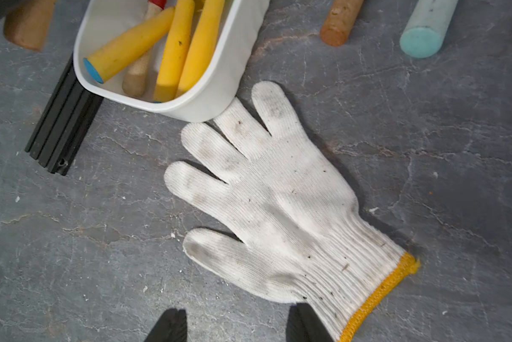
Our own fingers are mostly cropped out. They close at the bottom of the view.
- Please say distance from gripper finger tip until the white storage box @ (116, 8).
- approximately 31.6 centimeters
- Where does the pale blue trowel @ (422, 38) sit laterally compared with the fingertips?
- right by 12.4 centimeters
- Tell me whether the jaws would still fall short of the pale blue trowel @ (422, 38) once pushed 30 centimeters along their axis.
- no
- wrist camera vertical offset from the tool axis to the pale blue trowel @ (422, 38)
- up by 7.4 centimeters
